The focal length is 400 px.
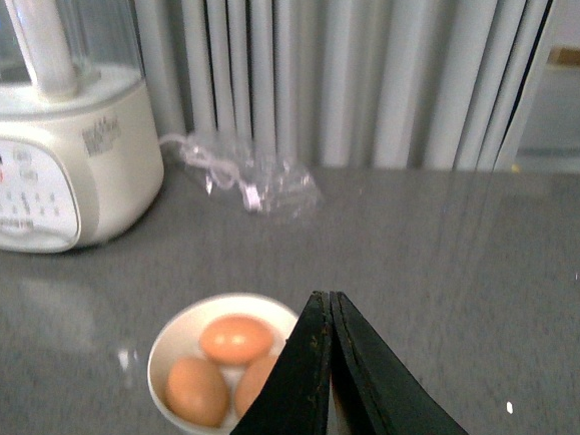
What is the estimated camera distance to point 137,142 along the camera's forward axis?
46.0 centimetres

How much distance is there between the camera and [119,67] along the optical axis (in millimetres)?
494

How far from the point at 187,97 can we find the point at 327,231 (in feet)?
1.03

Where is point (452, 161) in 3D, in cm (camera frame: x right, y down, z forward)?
(27.1, -9.3, 66.7)

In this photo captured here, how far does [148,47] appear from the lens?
55.2 cm

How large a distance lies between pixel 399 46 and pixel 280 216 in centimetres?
29.8

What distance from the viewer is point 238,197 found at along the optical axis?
1.836 feet

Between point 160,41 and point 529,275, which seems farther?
point 160,41

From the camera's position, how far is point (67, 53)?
36.8 cm

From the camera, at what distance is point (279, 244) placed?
0.48 meters

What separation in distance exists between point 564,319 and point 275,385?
0.42 metres

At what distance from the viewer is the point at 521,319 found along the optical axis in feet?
1.25

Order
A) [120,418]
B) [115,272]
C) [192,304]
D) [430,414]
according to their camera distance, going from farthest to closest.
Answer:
[115,272], [192,304], [120,418], [430,414]

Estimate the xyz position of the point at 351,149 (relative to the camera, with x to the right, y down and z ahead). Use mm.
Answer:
(103, -114, 673)

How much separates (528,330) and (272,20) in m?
0.48

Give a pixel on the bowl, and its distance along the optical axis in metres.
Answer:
(169,336), 0.306 metres

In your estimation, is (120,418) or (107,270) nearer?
(120,418)

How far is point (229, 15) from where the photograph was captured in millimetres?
533
